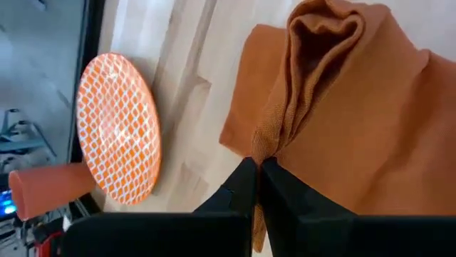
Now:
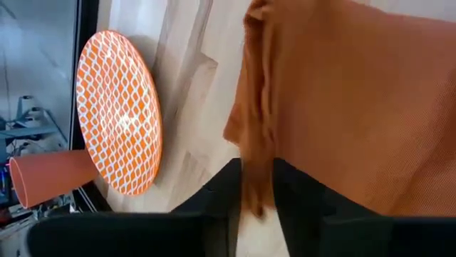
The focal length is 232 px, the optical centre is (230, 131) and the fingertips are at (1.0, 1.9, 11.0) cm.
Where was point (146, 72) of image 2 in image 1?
[146, 90]
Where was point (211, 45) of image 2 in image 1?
[206, 67]
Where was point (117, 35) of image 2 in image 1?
[119, 57]
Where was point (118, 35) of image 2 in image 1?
[121, 57]
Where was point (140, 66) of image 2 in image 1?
[141, 85]
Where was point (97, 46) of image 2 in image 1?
[100, 67]
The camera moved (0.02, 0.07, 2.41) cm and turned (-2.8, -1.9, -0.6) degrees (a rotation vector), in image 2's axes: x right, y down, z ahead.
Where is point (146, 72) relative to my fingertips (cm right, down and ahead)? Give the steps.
Same point in image 1: (146, 90)
Lens distortion: small
With the camera's turn undone = (146, 90) rotated by (2.8, 1.9, 0.6) degrees = (154, 78)
Disparity in x = 154 − 146 = 8 px, too small to triangulate
Depth ≈ 21.8 cm
Right of the camera = (x − centre x) × depth ÷ focal length = (146 − 230) × 21.8 ÷ 232 = -7.9 cm
Down from the camera = (y − centre y) × depth ÷ focal length = (72 − 131) × 21.8 ÷ 232 = -5.5 cm
Offset = (right, down, depth) − fingertips = (-7.9, -5.5, 21.8) − (1.0, 1.9, 11.0) = (-8.9, -7.4, 10.8) cm
Is that point where the fingertips would close? no
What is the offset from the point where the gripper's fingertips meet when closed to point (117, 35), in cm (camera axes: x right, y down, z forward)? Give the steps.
Same point in image 1: (119, 57)
Lens distortion: small
With the camera's turn undone = (119, 57) rotated by (2.8, 1.9, 0.6) degrees = (127, 44)
Disparity in x = 127 − 117 = 10 px
Pixels from centre = 127 − 230 = -103 px
Depth = (focal length × move right − pixels from centre × move ahead) ÷ disparity = (232 × 0.02 − (-103) × 2.41) ÷ 10 = (4.64 − (-248.23)) ÷ 10 = 252.87 ÷ 10 = 25.3 cm
Right of the camera ≈ -12.5 cm
Down from the camera ≈ -10.6 cm
Offset = (right, down, depth) − fingertips = (-12.5, -10.6, 25.3) − (1.0, 1.9, 11.0) = (-13.5, -12.5, 14.3) cm
Is that point where the fingertips would close? no
